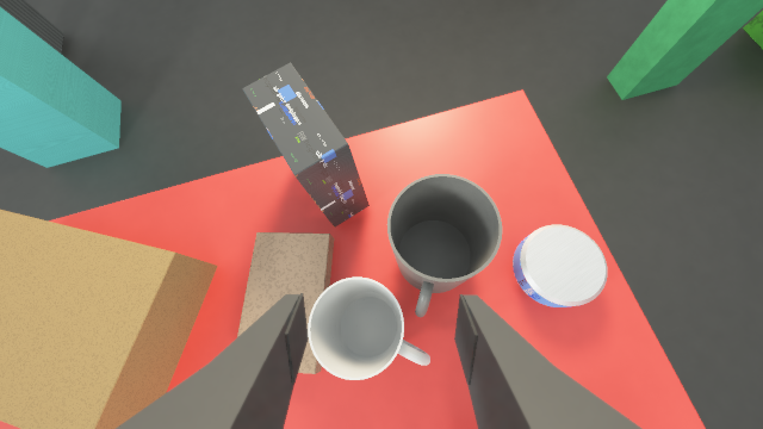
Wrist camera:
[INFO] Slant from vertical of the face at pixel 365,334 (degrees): 90
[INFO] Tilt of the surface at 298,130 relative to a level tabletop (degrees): 0
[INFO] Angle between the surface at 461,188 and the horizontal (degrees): 89
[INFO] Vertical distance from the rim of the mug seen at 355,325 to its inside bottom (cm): 8.8
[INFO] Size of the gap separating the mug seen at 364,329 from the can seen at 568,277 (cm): 12.6
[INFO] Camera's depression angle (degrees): 70
